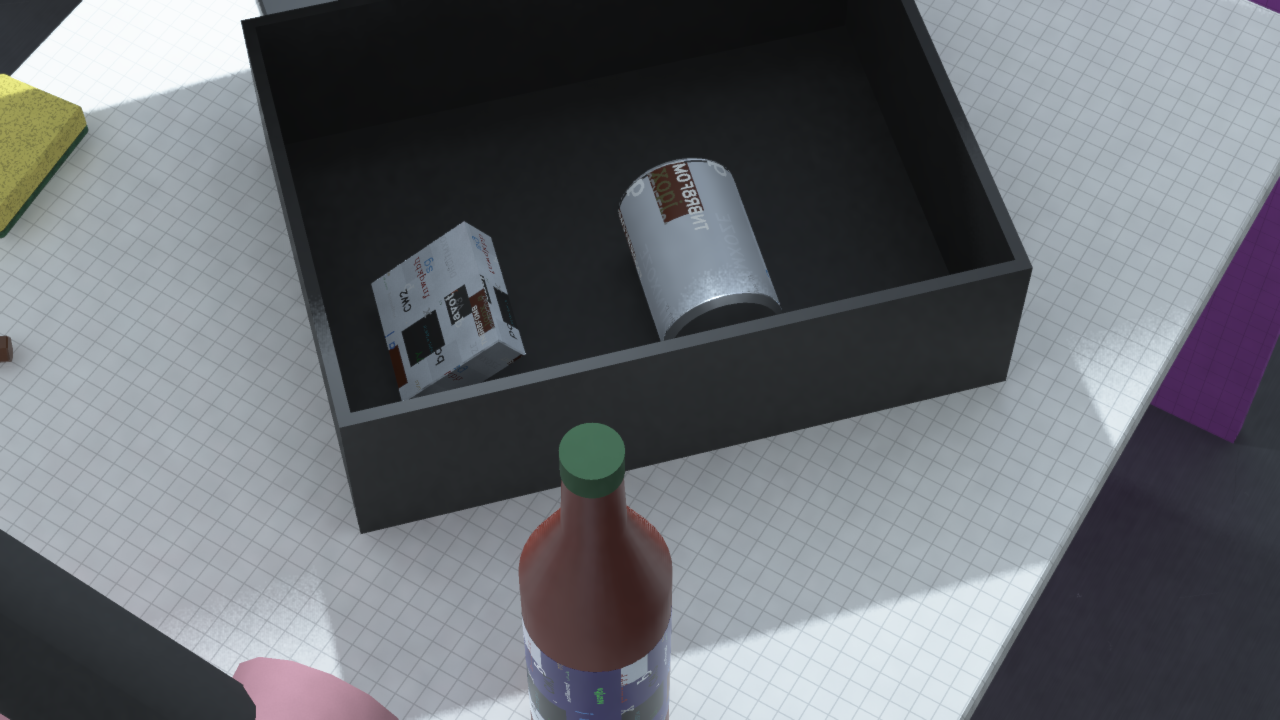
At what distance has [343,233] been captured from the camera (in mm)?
1525

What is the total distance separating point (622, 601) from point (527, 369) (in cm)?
33.5

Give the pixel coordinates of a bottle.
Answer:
[596,594]

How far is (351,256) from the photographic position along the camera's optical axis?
1.515 metres

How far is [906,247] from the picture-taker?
1519 millimetres

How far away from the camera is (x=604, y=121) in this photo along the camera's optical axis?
61.95 inches

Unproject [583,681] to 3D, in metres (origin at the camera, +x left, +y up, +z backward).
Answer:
(0.028, -0.161, -1.209)

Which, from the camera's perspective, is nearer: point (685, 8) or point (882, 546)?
point (882, 546)

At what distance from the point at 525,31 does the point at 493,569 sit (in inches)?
14.07

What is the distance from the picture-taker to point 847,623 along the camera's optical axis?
1.380 meters

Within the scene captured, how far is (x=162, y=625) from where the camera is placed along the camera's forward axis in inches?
54.29

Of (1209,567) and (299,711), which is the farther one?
(1209,567)

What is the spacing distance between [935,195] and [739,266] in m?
0.156

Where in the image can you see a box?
(447,315)

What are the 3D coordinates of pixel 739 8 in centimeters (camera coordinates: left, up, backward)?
(-6.5, 22.9, -157.4)

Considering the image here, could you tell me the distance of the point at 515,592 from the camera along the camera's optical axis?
1.391 metres

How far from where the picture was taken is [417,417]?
1.323m

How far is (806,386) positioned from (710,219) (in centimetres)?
11.6
